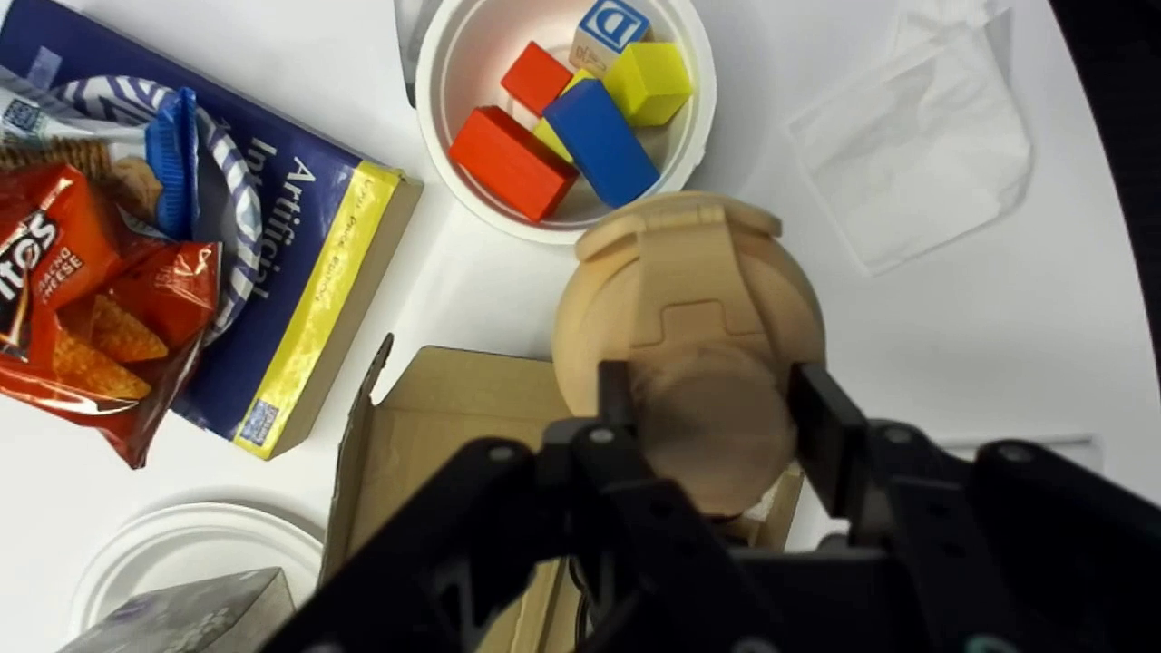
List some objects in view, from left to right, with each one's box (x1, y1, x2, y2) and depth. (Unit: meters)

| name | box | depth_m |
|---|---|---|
| blue book | [0, 0, 421, 458] | 0.369 |
| red Doritos bag | [0, 165, 220, 468] | 0.304 |
| blue snack bag | [0, 68, 199, 240] | 0.316 |
| white plate | [54, 75, 262, 346] | 0.352 |
| white plate | [69, 502, 323, 638] | 0.441 |
| cardboard box | [322, 337, 801, 653] | 0.334 |
| white bowl | [416, 0, 717, 244] | 0.352 |
| red wooden block | [448, 106, 579, 222] | 0.338 |
| red wooden block | [501, 42, 572, 117] | 0.357 |
| blue wooden block | [543, 79, 659, 207] | 0.336 |
| yellow wooden block | [603, 43, 693, 127] | 0.334 |

